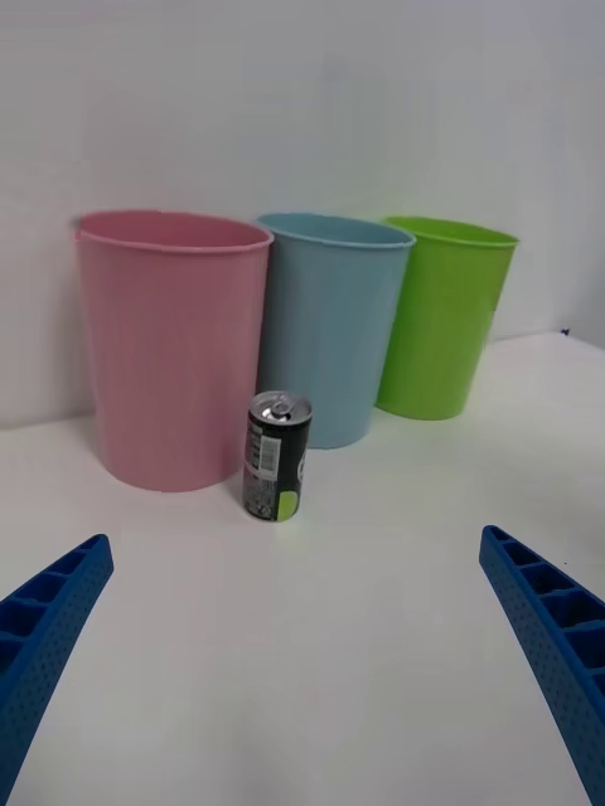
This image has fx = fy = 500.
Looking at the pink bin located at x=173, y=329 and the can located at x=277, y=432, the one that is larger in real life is the pink bin.
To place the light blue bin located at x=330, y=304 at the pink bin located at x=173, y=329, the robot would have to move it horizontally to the left in the image.
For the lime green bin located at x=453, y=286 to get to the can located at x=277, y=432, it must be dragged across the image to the left.
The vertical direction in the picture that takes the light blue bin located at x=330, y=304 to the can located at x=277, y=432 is down.
